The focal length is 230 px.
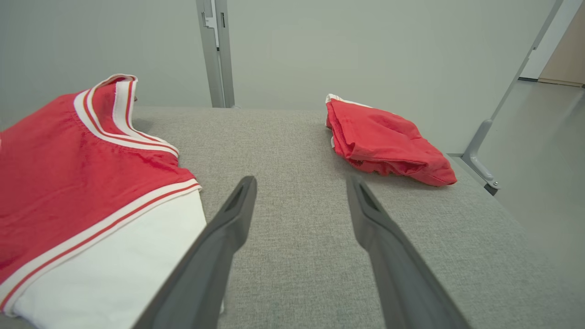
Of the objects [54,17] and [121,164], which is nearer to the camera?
[121,164]

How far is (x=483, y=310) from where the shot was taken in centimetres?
16.9

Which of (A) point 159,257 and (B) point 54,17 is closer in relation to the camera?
(A) point 159,257

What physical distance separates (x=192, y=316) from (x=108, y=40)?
810mm

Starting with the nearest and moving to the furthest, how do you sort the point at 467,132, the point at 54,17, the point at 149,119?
the point at 149,119, the point at 54,17, the point at 467,132

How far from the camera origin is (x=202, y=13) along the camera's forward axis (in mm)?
580

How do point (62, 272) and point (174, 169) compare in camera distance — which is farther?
point (174, 169)

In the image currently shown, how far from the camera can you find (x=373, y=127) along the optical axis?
284 mm

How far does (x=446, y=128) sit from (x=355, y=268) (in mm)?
886

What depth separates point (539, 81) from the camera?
2734 millimetres

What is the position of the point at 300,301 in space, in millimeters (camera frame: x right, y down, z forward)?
(7, 100, 163)

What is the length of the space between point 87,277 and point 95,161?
110mm

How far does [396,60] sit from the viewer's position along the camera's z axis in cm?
69.0

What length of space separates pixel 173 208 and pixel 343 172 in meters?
0.19

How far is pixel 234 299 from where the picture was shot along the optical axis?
0.16 meters

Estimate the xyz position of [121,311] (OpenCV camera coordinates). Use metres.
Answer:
(-0.110, 0.096, 0.140)

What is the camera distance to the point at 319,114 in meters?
0.44

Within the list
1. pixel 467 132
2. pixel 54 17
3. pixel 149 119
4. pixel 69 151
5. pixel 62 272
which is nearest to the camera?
pixel 62 272

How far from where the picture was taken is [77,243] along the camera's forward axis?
0.539ft

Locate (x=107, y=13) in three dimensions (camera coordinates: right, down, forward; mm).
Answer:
(-476, -392, 554)

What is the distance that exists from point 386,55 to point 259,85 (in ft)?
1.32

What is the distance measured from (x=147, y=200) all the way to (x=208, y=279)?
0.18 metres

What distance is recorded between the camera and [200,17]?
22.92 inches
